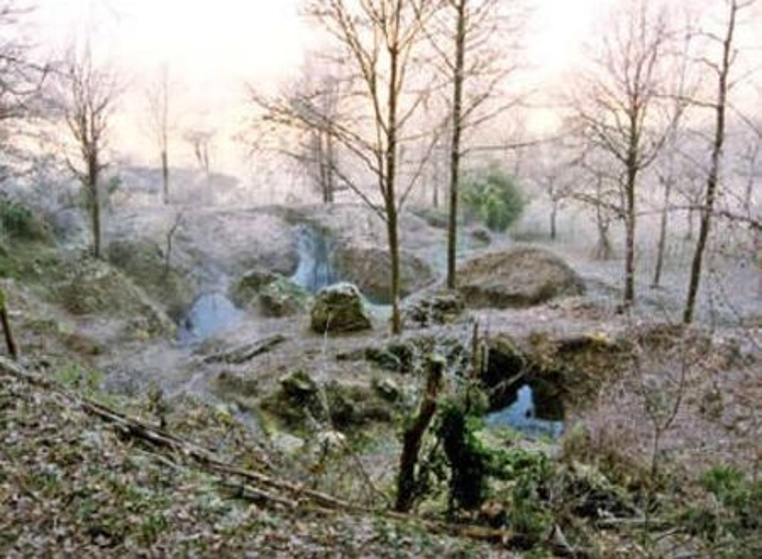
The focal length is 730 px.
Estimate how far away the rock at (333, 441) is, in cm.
778.3
